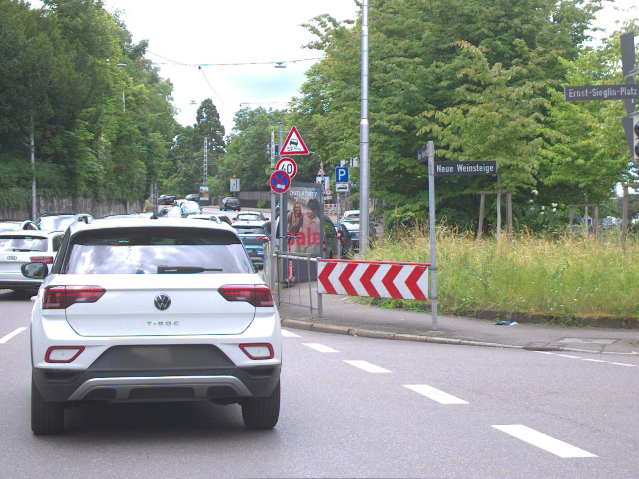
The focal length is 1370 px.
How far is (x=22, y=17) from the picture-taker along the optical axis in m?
61.8

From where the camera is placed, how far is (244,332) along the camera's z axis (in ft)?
29.2

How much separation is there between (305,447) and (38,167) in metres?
53.2

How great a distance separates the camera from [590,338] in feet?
64.2

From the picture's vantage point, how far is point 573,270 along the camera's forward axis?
21862 millimetres

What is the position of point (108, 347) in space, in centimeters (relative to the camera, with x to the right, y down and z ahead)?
(-135, 69, 875)

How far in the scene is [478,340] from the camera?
19.2 meters

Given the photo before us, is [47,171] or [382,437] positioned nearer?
[382,437]

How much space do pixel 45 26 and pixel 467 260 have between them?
45.1 m

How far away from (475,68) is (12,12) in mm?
30995

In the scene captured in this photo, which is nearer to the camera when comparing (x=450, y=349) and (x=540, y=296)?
(x=450, y=349)

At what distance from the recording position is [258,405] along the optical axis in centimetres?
891

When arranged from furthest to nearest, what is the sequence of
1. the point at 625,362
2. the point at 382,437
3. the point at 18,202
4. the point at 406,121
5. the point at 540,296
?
the point at 18,202 → the point at 406,121 → the point at 540,296 → the point at 625,362 → the point at 382,437

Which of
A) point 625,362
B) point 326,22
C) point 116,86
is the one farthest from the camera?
point 116,86

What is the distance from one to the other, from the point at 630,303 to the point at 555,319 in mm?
1171

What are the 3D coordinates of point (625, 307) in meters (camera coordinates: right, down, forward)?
(4.70, 1.03, 20.99)

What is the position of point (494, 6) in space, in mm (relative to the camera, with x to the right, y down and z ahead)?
(4723, -6229, 36851)

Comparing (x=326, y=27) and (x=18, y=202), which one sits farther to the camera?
(x=18, y=202)

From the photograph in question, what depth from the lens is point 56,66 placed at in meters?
59.2

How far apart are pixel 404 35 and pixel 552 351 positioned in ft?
79.0

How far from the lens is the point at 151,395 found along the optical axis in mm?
8706

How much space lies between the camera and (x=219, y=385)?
8.78 metres

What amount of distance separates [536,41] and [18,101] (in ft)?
92.5
